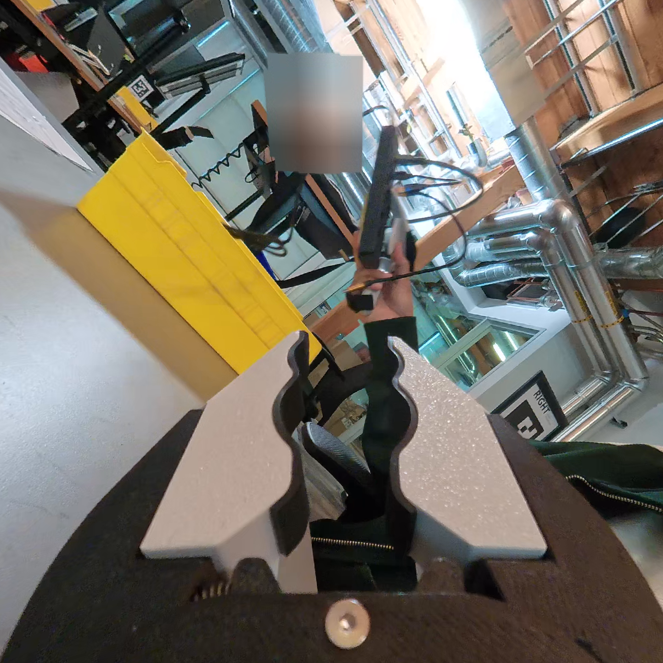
Q1. How far does the grey table located at (8,361) sit from the black hub located at (379,199)? Reply in plain English.
A1. Just about 0.42 m.

Q2. Guess how far the grey table located at (8,361) is from the lens. Reply in plain English.
A2. Looks like 0.17 m.

Q3. Quick one: depth of point (294,498)? Reply in plain English.
A3. Depth: 0.07 m.

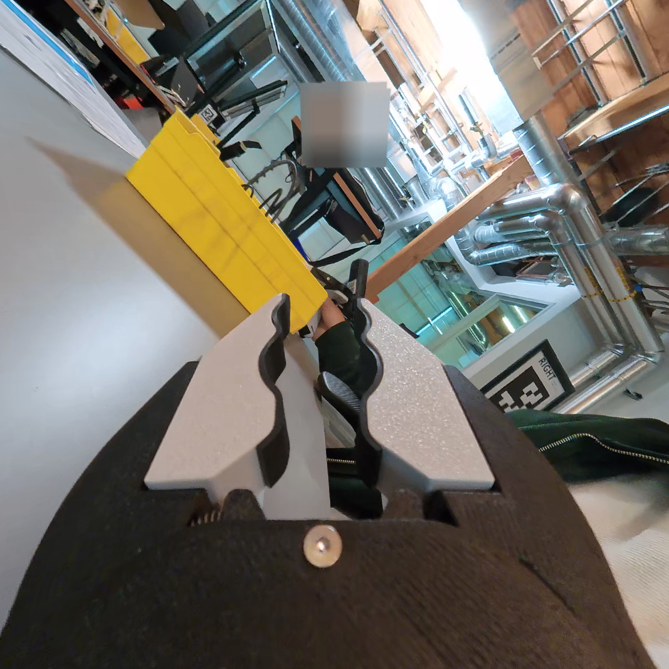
Q4. How far does the yellow plastic bin located at (215,212) sit from point (587,396)? Reply in plain English.
A4. Just about 3.29 m.

Q5. Guess how far the yellow plastic bin located at (215,212) is from the lens. Reply in plain English.
A5. Looks like 0.40 m.

Q6. Quick one: depth of point (464,513)? Reply in plain English.
A6. Depth: 0.06 m.

